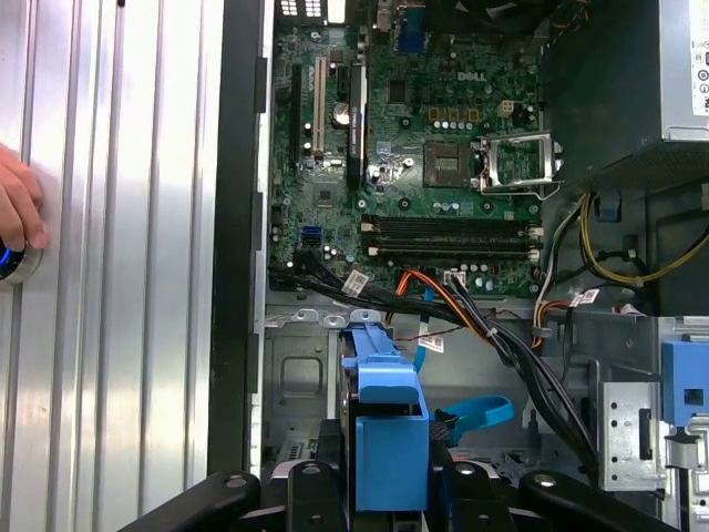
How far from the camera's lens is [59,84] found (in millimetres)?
410

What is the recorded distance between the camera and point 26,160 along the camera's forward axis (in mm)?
405

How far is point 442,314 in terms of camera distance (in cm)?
33.9

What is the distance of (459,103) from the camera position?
400 mm

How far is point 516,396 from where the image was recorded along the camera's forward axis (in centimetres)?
40.7

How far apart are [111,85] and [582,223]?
0.450 meters

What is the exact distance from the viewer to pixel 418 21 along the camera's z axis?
0.373 m

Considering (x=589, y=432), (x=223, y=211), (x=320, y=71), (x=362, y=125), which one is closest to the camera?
(x=223, y=211)

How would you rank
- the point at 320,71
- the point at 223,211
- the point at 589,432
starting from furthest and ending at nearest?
the point at 320,71 > the point at 589,432 > the point at 223,211

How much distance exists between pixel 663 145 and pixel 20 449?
556 millimetres

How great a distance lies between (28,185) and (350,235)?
288 mm

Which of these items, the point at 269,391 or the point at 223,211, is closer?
the point at 223,211

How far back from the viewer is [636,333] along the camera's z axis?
26.9cm

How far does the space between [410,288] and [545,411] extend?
138 mm

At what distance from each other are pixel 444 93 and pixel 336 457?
36.3cm

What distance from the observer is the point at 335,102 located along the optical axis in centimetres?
39.5

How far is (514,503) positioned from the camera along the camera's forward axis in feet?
0.347

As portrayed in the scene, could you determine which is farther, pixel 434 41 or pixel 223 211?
pixel 434 41

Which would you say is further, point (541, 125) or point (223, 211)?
point (541, 125)

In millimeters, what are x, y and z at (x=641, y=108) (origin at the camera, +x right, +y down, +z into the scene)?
(186, -104, 278)

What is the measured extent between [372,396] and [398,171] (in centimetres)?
30.7

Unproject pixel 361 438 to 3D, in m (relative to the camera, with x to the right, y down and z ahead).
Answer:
(0.003, 0.045, 0.118)

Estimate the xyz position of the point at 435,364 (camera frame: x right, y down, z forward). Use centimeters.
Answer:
(7.8, 8.6, 40.7)
